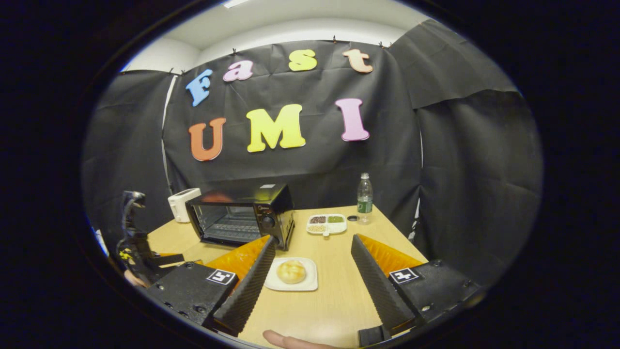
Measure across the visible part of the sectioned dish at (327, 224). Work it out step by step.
True span ≈ 16.2 cm
Edge pixels: (306, 225), (347, 225)
Apparent span = 347 - 306 = 41 px
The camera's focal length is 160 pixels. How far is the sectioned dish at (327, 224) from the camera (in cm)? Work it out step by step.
Distance = focal length × true span / apparent span = 160 × 16.2 / 41 = 63.2 cm
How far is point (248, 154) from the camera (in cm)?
86.3
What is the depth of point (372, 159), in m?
0.838
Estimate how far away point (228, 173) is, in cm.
87.4
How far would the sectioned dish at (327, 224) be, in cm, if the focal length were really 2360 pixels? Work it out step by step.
Distance = focal length × true span / apparent span = 2360 × 16.2 / 41 = 932.5 cm
